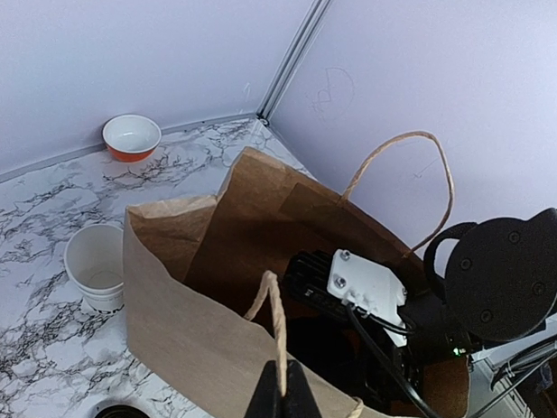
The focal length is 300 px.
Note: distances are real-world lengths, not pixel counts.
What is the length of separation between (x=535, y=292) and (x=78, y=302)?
492 mm

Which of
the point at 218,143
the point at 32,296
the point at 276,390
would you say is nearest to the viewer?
the point at 276,390

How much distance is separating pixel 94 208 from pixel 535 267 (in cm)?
56.9

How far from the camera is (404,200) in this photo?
27.51 inches

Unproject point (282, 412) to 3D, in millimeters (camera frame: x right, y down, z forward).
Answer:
(1, 55, 71)

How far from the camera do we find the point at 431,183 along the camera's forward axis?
2.092 ft

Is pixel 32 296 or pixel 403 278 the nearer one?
pixel 403 278

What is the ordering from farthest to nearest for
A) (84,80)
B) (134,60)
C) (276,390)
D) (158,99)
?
(158,99), (134,60), (84,80), (276,390)

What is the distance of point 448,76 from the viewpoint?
1.749ft

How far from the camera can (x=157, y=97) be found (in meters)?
0.592

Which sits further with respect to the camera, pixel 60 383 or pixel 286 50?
pixel 286 50

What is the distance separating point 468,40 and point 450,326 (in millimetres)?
586

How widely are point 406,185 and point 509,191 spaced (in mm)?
248

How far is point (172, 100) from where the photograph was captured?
2.067ft

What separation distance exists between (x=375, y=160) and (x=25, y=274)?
0.756 metres

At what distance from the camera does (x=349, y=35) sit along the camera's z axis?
0.645 metres

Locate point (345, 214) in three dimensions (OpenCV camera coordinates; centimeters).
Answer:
(5.7, 0.5, 25.5)

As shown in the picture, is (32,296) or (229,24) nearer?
(32,296)

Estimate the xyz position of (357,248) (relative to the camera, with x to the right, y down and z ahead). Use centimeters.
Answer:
(7.1, 3.5, 26.5)

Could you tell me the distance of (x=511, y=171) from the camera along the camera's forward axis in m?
0.503

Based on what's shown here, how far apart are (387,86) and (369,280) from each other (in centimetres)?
57.9

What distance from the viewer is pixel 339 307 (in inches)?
7.19

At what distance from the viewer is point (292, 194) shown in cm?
26.0
